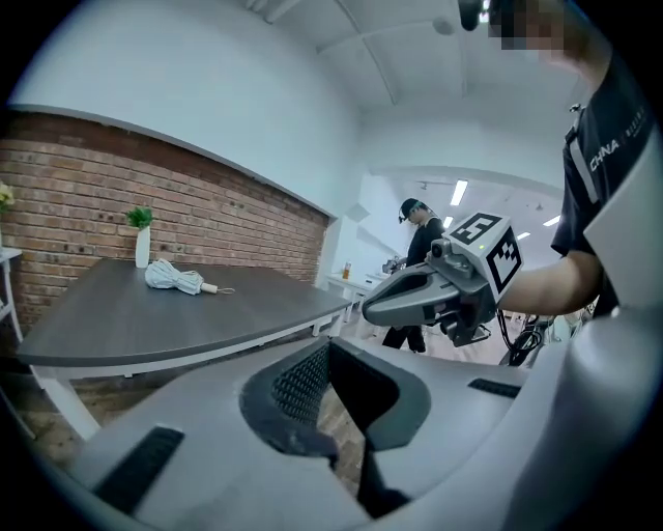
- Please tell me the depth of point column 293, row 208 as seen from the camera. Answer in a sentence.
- Point column 293, row 208 is at a depth of 143.2 centimeters.
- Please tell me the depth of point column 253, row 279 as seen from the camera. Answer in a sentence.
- Point column 253, row 279 is at a depth of 88.1 centimeters.
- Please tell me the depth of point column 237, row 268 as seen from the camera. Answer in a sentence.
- Point column 237, row 268 is at a depth of 103.3 centimeters.
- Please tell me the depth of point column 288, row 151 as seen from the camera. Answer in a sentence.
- Point column 288, row 151 is at a depth of 107.3 centimeters.
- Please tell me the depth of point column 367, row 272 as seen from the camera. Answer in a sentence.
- Point column 367, row 272 is at a depth of 288.1 centimeters.
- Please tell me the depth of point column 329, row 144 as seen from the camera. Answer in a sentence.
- Point column 329, row 144 is at a depth of 142.8 centimeters.
